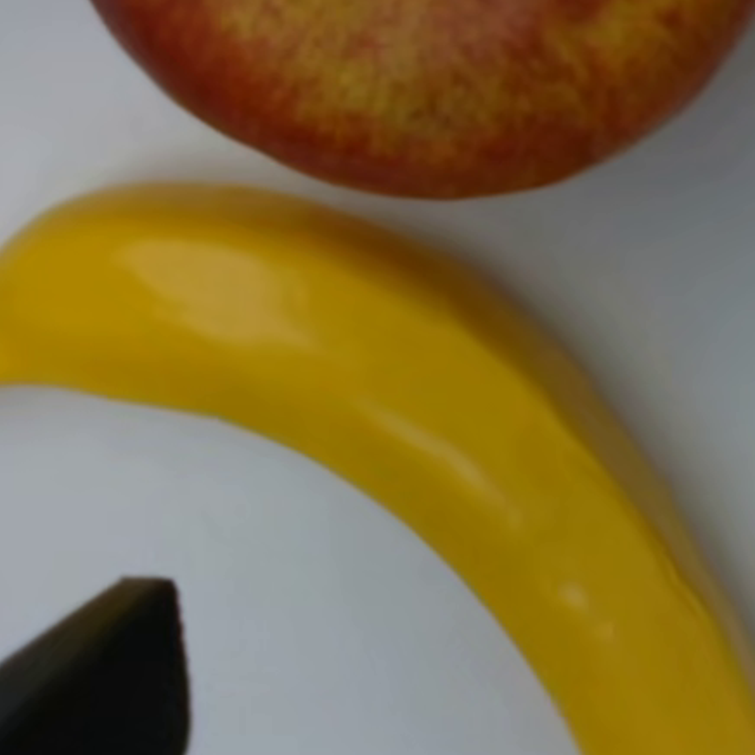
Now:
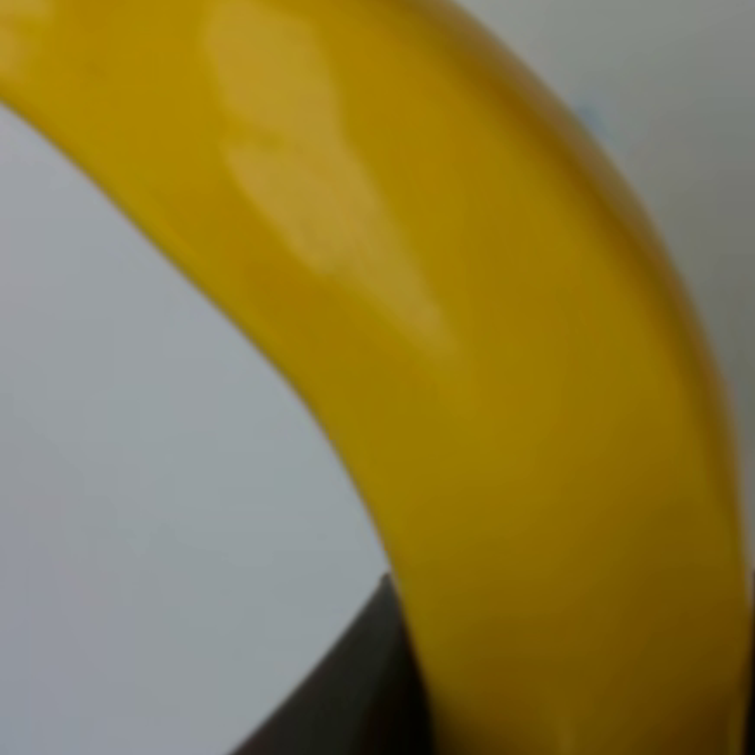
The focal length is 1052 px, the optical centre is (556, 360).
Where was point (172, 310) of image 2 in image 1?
out of view
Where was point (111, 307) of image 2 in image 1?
out of view
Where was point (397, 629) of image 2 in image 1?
on the gripper
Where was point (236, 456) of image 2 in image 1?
out of view
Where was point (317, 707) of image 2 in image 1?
on the gripper
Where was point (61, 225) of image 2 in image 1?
out of view
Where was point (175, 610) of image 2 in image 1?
out of view
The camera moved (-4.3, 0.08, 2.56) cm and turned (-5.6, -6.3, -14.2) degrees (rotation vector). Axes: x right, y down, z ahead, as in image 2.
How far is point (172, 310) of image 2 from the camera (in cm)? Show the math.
In image 1: out of view, so can't triangulate
Depth: about 18.7 cm
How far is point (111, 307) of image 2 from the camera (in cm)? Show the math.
In image 1: out of view, so can't triangulate
Depth: about 18.8 cm
